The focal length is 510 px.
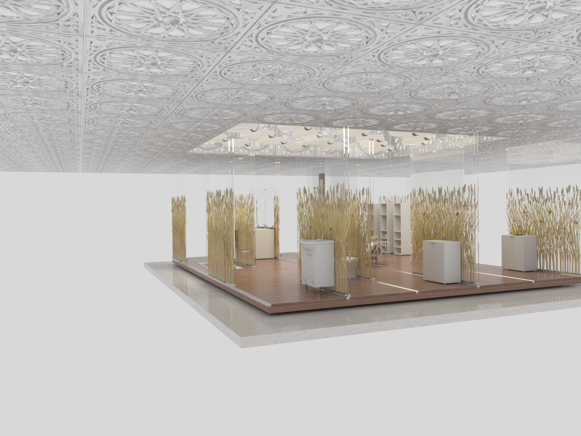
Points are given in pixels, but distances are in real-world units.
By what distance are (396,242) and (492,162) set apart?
4987 mm

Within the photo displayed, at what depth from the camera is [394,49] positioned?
4.73m

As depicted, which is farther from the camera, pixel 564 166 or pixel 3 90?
pixel 564 166

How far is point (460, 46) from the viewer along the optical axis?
4708mm

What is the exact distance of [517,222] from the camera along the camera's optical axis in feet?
35.7

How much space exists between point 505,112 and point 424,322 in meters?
3.57

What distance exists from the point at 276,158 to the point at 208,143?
2.19 meters

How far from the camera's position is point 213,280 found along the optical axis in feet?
32.9

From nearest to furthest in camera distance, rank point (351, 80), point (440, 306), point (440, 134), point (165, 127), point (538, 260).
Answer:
1. point (351, 80)
2. point (440, 306)
3. point (165, 127)
4. point (538, 260)
5. point (440, 134)

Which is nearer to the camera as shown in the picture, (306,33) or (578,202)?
(306,33)

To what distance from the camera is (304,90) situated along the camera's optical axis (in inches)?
247

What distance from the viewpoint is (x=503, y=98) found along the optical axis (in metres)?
6.96

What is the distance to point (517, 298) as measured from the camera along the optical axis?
8269 mm

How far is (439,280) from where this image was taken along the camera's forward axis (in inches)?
351

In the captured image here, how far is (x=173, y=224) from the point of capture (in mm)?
14168

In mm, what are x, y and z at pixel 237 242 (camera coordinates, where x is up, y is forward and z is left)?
(-606, 12792, 1327)

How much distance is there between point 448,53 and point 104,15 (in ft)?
10.1

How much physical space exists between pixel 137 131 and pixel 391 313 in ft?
18.3

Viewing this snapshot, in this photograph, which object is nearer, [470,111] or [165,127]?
[470,111]

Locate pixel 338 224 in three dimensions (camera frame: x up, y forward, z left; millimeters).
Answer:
(-97, 7801, -730)

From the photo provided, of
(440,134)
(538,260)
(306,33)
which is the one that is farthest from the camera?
(440,134)

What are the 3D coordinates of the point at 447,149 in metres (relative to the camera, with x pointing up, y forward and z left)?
(1.23, 9.19, -2.83)

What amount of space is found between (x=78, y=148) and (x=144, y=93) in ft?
20.0
